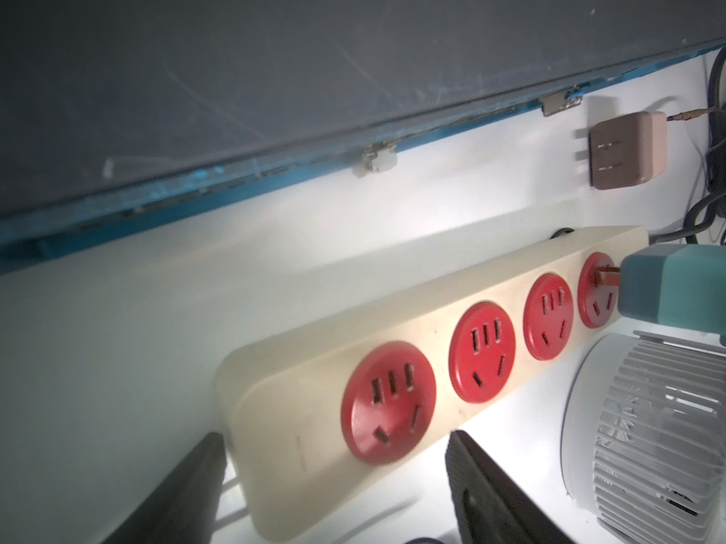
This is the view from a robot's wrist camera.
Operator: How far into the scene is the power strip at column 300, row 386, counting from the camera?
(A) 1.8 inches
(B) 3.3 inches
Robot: B
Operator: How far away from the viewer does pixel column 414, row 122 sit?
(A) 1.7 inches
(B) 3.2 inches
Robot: B
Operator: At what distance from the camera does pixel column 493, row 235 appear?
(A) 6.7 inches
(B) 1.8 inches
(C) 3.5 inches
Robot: A
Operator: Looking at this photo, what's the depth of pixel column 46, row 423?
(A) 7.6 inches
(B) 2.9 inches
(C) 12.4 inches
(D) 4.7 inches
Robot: B
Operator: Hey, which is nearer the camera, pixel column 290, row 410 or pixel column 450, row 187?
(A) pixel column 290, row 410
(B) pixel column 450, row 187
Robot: A
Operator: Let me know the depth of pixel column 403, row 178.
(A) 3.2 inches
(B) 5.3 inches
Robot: B
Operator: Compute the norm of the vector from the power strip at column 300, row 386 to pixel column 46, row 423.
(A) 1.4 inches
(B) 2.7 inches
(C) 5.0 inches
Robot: B
